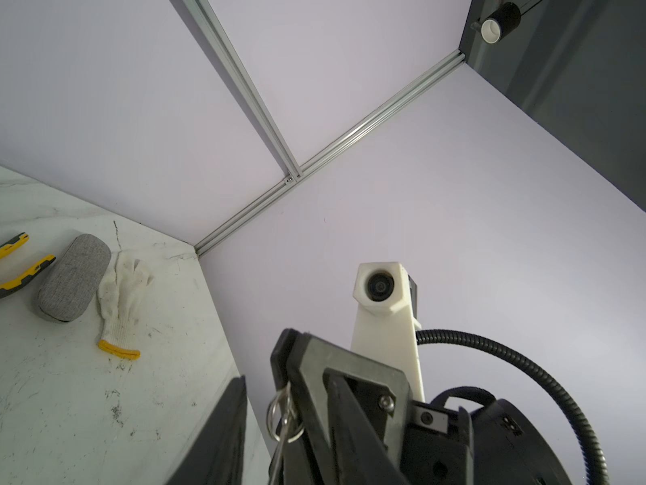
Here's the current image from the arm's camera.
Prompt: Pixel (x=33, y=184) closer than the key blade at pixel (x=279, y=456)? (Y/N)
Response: N

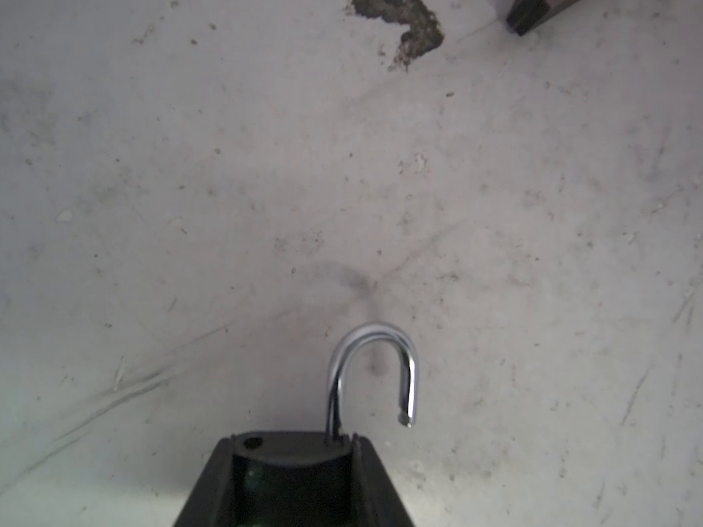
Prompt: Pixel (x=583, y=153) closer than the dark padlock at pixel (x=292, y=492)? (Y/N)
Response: N

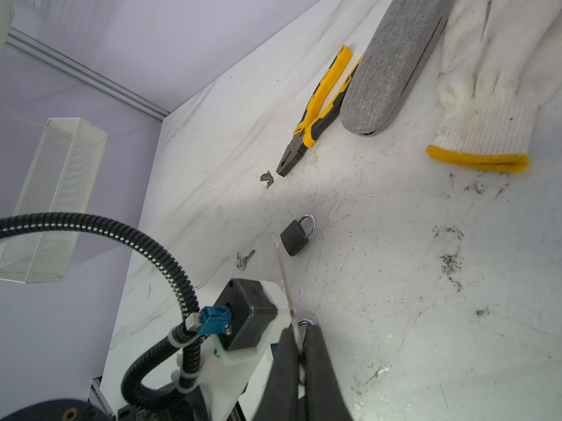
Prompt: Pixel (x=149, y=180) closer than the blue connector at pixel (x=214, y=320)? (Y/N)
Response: N

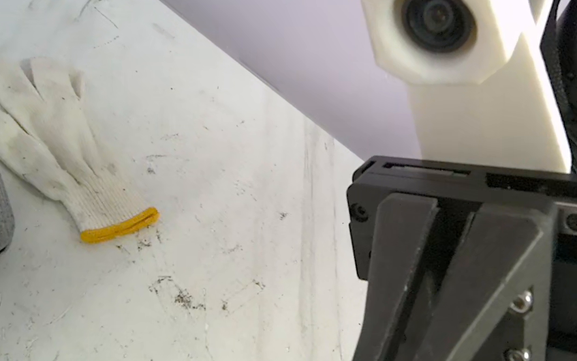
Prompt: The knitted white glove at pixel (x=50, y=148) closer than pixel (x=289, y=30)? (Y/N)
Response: Y

